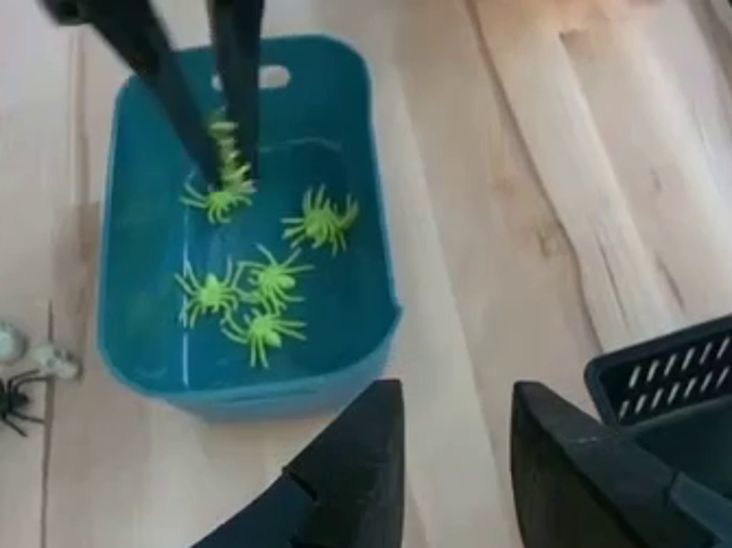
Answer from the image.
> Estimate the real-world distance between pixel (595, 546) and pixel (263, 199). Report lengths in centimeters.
Approximately 27.6 cm
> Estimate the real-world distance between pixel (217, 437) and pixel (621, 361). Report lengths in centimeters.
Approximately 15.7 cm
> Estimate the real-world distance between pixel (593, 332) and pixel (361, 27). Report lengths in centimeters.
Approximately 20.7 cm
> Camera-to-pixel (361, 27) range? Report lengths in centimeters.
Approximately 38.7 cm
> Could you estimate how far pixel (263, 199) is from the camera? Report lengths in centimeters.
Approximately 33.1 cm
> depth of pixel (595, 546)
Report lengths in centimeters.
Approximately 7.1 cm
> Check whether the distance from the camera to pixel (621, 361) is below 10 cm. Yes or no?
No
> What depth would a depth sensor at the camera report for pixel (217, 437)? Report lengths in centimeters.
Approximately 28.3 cm
